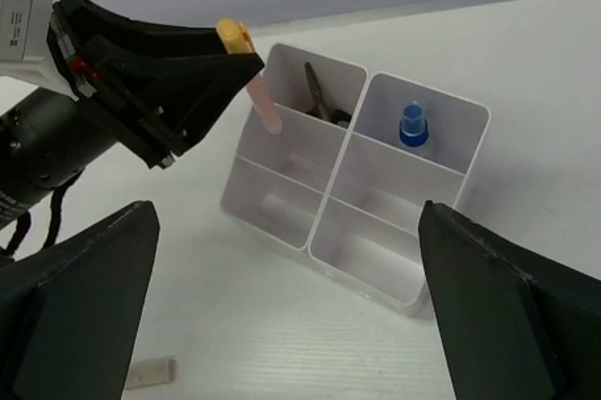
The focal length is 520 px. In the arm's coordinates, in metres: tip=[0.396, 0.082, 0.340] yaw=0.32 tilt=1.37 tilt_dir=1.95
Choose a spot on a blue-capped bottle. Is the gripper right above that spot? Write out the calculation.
Blue-capped bottle: pixel (416, 137)
Spot straight below the gripper: (397, 353)
Offset right in the image ≈ 0.038 m
Offset up in the image ≈ 0.143 m
Image right, in the arm's axes = (cos(yaw), sin(yaw)) = (cos(0.32), sin(0.32)) = (0.949, 0.315)
Image up, in the arm's axes = (-sin(yaw), cos(yaw)) = (-0.315, 0.949)
Move = offset right × image right + offset up × image up = 0.038 × (0.949, 0.315) + 0.143 × (-0.315, 0.949) = (-0.009, 0.148) m
Goal = tip + move = (0.396, 0.082) + (-0.009, 0.148) = (0.387, 0.230) m
Length of the move = √((-0.009)² + 0.148²) = 0.148 m
Lined up (within 0.02 m)? 0.148 ≥ 0.02, so no
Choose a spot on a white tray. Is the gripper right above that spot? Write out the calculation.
White tray: pixel (337, 196)
Spot straight below the gripper: (397, 353)
Offset right in the image ≈ -0.032 m
Offset up in the image ≈ 0.116 m
Image right, in the arm's axes = (cos(yaw), sin(yaw)) = (cos(0.32), sin(0.32)) = (0.949, 0.315)
Image up, in the arm's axes = (-sin(yaw), cos(yaw)) = (-0.315, 0.949)
Move = offset right × image right + offset up × image up = -0.032 × (0.949, 0.315) + 0.116 × (-0.315, 0.949) = (-0.067, 0.100) m
Goal = tip + move = (0.396, 0.082) + (-0.067, 0.100) = (0.329, 0.182) m
Length of the move = √((-0.067)² + 0.100²) = 0.120 m
Lined up (within 0.02 m)? 0.120 ≥ 0.02, so no
